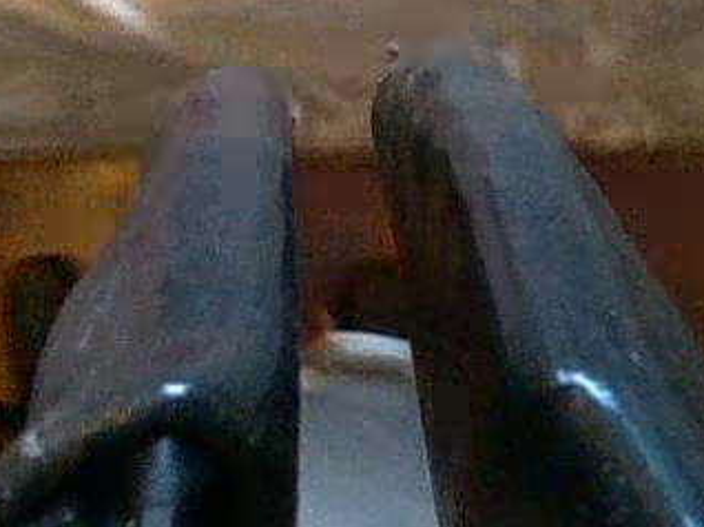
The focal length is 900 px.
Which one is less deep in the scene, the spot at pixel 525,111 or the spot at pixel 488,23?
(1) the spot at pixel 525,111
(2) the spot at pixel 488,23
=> 1
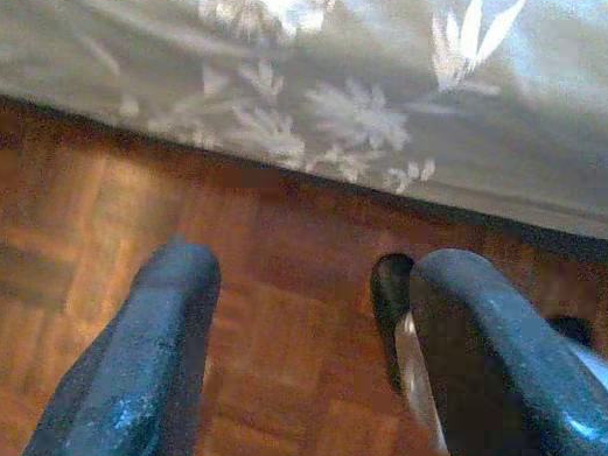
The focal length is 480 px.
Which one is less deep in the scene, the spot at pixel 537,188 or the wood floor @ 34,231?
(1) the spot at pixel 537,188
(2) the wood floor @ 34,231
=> 1
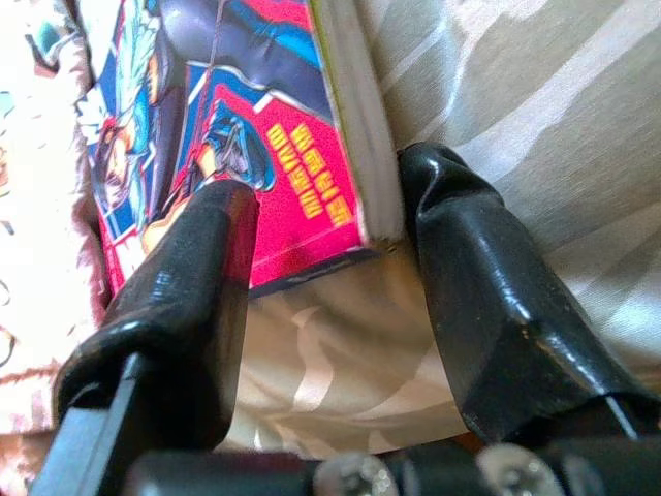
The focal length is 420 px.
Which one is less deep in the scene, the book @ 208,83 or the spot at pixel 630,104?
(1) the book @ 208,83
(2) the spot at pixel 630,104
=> 2
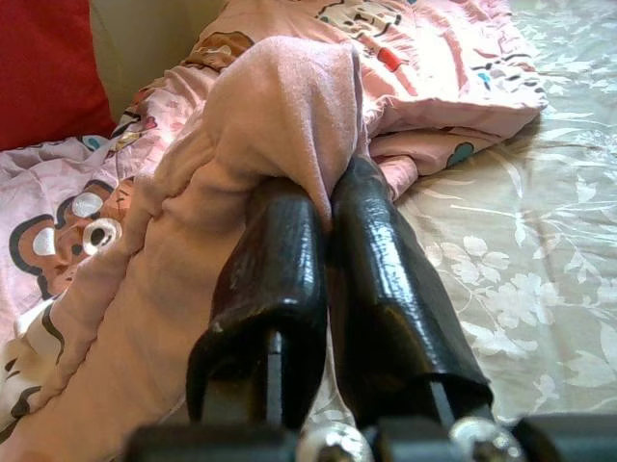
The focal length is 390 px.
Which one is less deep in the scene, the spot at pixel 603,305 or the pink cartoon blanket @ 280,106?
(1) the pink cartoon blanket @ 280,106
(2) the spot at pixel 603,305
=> 1
